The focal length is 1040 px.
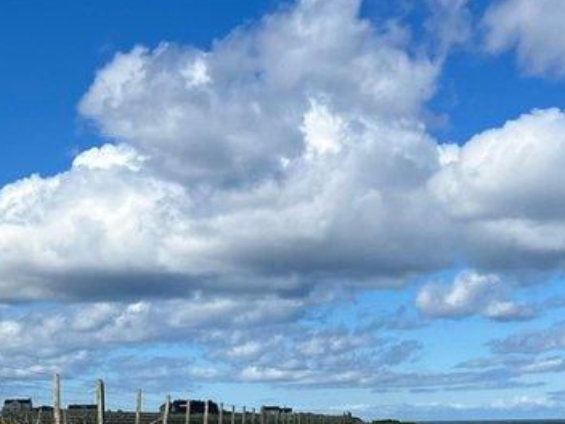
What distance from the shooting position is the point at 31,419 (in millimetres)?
38364

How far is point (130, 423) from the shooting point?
5911 cm

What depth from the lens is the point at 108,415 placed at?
6370cm

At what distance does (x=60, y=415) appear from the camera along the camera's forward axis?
32970mm

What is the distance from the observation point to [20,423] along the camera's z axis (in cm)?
3403
